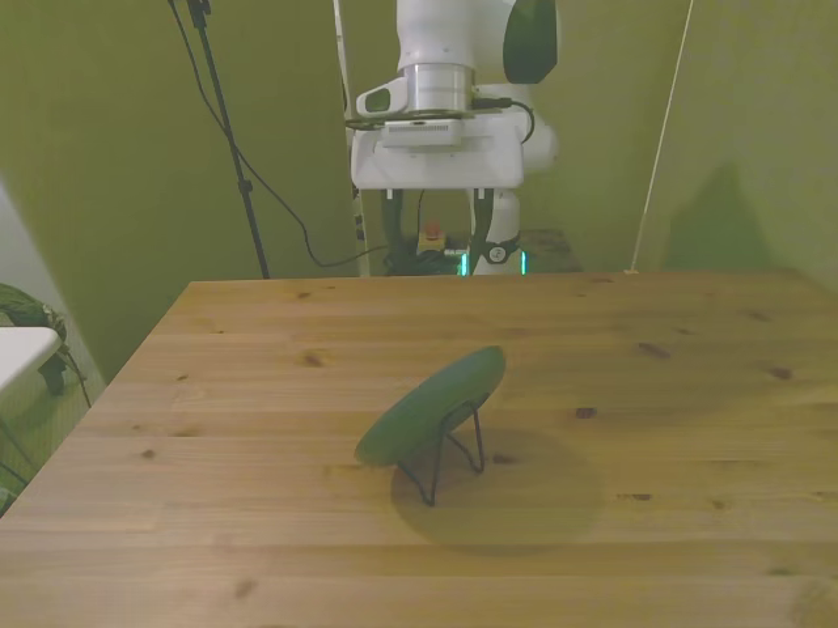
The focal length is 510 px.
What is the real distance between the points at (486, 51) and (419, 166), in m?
0.158
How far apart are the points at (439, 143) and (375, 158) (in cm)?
7.7
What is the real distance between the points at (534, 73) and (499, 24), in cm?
6.8
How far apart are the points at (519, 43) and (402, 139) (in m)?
0.169
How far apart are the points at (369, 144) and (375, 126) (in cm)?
2.2
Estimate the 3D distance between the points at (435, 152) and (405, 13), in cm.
14.1
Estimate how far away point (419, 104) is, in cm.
53.3
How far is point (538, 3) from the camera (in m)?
0.563
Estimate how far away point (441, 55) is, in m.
0.521
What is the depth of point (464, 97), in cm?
53.9
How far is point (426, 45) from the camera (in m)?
0.522
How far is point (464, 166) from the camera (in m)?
0.557
